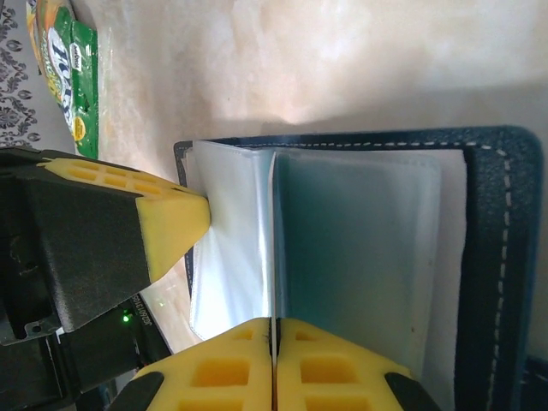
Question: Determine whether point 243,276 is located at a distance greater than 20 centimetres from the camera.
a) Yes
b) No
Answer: b

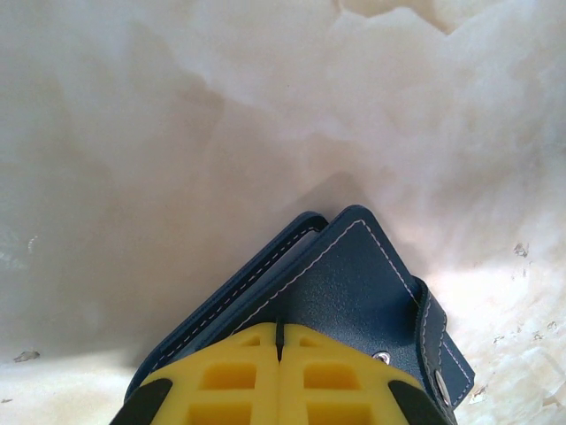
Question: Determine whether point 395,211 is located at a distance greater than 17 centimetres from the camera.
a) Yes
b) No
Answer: b

